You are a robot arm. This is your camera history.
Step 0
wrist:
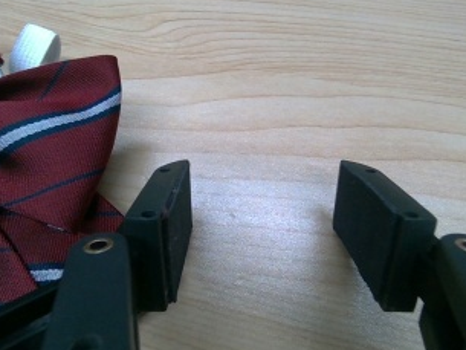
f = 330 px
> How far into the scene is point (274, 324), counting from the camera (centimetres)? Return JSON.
{"answer_cm": 9.5}
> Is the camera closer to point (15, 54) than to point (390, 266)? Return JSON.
{"answer": false}
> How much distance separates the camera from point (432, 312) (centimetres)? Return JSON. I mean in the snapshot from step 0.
{"answer_cm": 6.4}
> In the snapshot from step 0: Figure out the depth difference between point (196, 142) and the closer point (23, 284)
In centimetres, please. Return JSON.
{"answer_cm": 3.1}
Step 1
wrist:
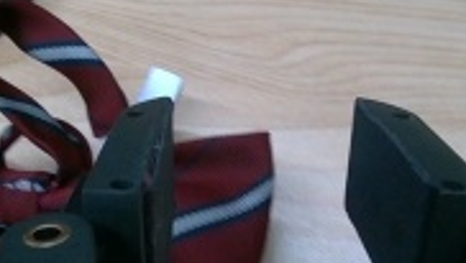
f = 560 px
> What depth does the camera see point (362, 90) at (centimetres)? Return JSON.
{"answer_cm": 19.0}
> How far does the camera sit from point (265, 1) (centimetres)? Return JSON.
{"answer_cm": 22.1}
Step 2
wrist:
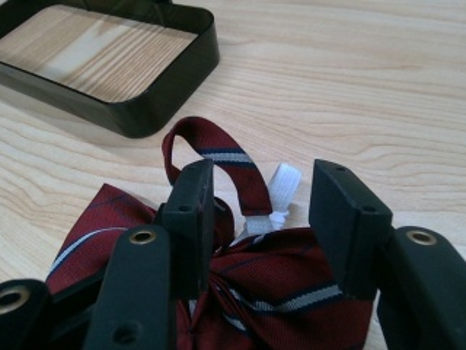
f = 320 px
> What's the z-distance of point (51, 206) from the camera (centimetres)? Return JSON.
{"answer_cm": 17.6}
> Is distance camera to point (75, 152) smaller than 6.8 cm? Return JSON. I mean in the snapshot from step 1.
{"answer": false}
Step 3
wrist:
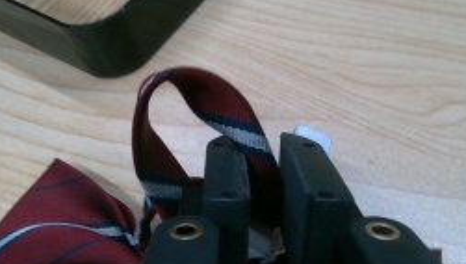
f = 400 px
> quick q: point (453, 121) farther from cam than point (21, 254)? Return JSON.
{"answer": true}
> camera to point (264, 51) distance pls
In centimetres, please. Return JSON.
{"answer_cm": 17.2}
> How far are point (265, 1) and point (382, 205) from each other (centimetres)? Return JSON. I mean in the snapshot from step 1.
{"answer_cm": 14.5}
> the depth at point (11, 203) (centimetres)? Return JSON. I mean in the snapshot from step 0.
{"answer_cm": 9.0}
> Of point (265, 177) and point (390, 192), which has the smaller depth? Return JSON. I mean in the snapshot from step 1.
{"answer": "point (390, 192)"}
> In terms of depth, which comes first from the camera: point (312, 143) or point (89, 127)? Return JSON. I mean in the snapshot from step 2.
{"answer": "point (312, 143)"}
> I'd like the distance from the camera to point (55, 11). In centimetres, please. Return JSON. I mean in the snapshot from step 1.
{"answer_cm": 23.0}
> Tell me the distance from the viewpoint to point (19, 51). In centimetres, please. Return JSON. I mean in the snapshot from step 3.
{"answer_cm": 19.3}
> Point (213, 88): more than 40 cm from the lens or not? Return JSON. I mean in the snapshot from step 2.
{"answer": false}
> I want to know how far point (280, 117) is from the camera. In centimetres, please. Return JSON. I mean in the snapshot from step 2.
{"answer_cm": 18.7}
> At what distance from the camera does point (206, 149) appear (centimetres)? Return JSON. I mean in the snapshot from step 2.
{"answer_cm": 10.3}
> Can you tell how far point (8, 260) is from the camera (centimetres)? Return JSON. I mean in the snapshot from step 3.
{"answer_cm": 10.2}
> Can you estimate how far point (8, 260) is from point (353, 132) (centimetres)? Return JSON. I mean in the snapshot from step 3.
{"answer_cm": 11.5}
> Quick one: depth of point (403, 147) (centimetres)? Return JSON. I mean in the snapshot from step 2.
{"answer_cm": 16.2}
